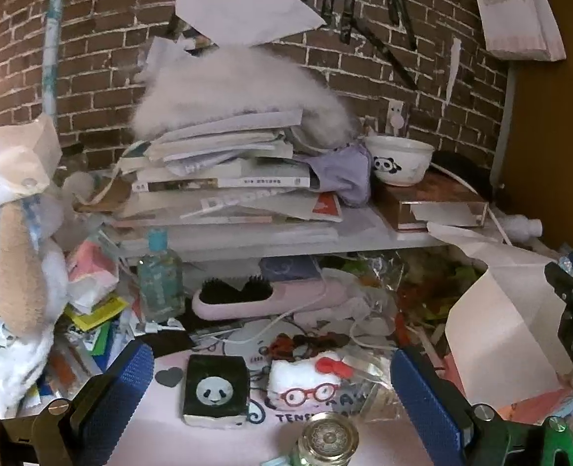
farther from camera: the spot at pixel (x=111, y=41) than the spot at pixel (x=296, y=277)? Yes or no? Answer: yes
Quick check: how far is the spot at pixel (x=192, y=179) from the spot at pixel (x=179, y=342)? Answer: 21.8 cm
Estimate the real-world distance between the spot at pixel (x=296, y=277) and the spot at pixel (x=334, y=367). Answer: 16.5 cm
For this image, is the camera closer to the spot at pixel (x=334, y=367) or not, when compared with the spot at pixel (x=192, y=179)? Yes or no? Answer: yes
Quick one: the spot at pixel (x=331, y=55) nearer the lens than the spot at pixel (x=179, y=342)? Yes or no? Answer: no
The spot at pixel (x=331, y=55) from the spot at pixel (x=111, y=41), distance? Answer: 50.0 cm
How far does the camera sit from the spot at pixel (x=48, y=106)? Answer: 47.2 cm
